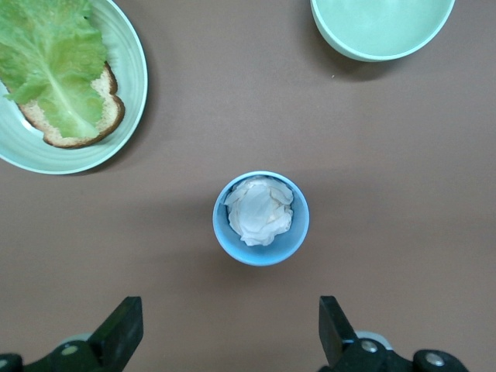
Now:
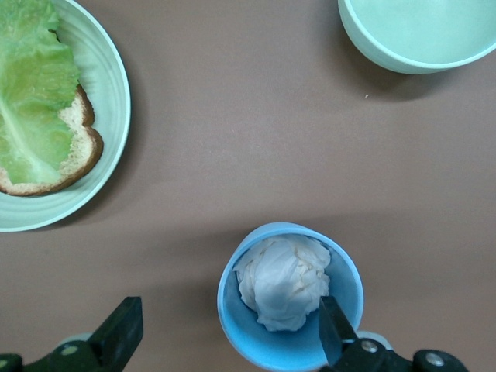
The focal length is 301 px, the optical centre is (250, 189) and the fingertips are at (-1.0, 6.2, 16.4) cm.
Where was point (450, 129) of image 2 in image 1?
[397, 105]
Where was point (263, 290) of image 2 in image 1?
[245, 218]
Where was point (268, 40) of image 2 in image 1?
[256, 27]
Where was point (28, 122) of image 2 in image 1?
[69, 90]
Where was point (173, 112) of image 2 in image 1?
[180, 84]
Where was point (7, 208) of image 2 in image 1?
[52, 157]
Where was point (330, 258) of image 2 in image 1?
[293, 197]
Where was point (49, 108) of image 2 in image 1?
[83, 79]
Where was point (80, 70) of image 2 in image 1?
[105, 48]
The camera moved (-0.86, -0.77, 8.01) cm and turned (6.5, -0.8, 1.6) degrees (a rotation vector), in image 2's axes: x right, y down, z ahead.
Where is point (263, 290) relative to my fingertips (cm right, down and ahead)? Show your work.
In image 1: (245, 218)
Lens distortion: small
Without the rotation = (245, 218) rotated by (-6.5, 0.8, -1.6) degrees = (250, 253)
Disparity in y = 253 - 290 = -37 px
Pixels from centre = 253 - 189 = 64 px
Depth = (focal length × move down - pixels from centre × move ahead) / disparity = (301 × (-0.77) - 64 × 8.01) / (-37) = (-231.77 - 512.64) / (-37) = -744.41 / (-37) = 20.1 cm
Right of the camera = (x - centre x) × depth / focal length = (263 - 250) × 20.1 / 301 = 0.9 cm
Down from the camera = (y - centre y) × depth / focal length = (290 - 189) × 20.1 / 301 = 6.7 cm
From the fingertips = (right, down, depth) - fingertips = (0.9, 6.7, 20.1) - (-1.0, 6.2, 16.4) = (1.9, 0.5, 3.7) cm
Is that point where the fingertips would close? no
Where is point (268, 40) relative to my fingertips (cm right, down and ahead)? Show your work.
In image 1: (256, 27)
Lens distortion: small
Without the rotation = (256, 27) rotated by (-6.5, 0.8, -1.6) degrees = (256, 68)
Disparity in y = 68 - 40 = 28 px
Pixels from centre = 68 - 189 = -121 px
Depth = (focal length × move down - pixels from centre × move ahead) / disparity = (301 × (-0.77) - (-121) × 8.01) / 28 = (-231.77 - (-969.21)) / 28 = 737.44 / 28 = 26.3 cm
Right of the camera = (x - centre x) × depth / focal length = (268 - 250) × 26.3 / 301 = 1.6 cm
Down from the camera = (y - centre y) × depth / focal length = (40 - 189) × 26.3 / 301 = -13.0 cm
From the fingertips = (right, down, depth) - fingertips = (1.6, -13.0, 26.3) - (-1.0, 6.2, 16.4) = (2.6, -19.2, 9.9) cm
Is that point where the fingertips would close? no
